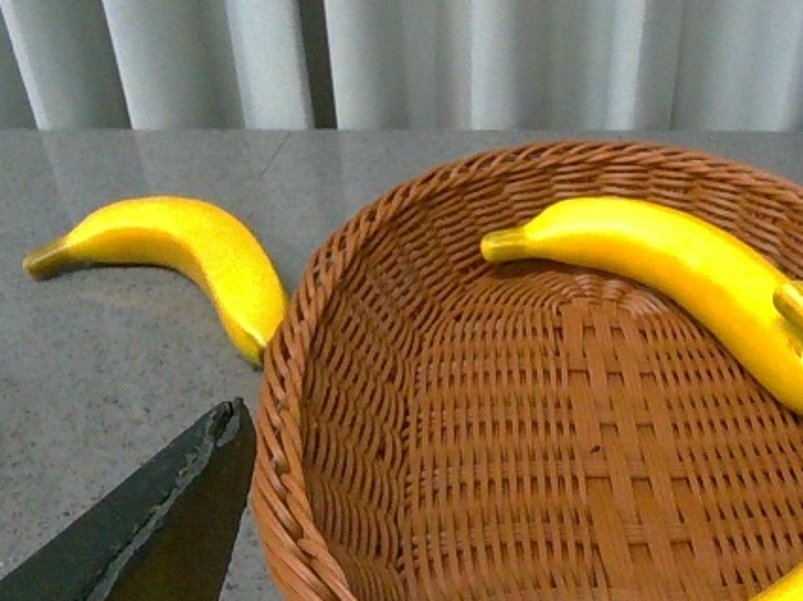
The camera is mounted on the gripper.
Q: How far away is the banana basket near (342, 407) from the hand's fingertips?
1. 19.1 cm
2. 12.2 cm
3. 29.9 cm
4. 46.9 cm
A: 1
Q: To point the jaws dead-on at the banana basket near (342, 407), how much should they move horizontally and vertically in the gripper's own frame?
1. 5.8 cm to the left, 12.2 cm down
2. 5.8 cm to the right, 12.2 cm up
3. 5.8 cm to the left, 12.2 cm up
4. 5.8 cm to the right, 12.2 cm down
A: 1
